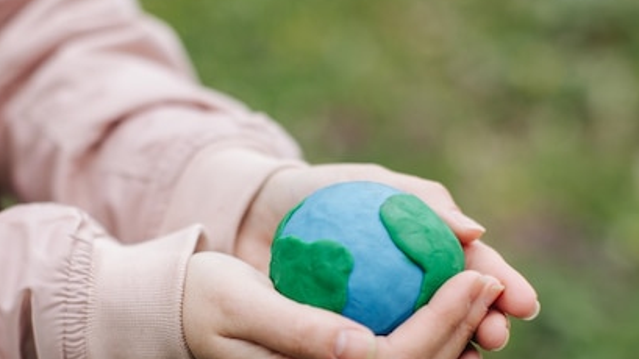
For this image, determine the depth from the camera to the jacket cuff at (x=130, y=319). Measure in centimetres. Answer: It's 66.3 centimetres away.
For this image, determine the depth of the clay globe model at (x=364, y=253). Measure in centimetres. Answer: It's 69.0 centimetres away.
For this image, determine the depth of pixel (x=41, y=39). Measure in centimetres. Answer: It's 80.5 centimetres away.
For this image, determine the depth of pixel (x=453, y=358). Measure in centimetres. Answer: It's 65.3 centimetres away.
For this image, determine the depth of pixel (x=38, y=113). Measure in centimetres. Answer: It's 79.1 centimetres away.
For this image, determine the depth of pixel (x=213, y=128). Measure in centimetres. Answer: It's 76.4 centimetres away.
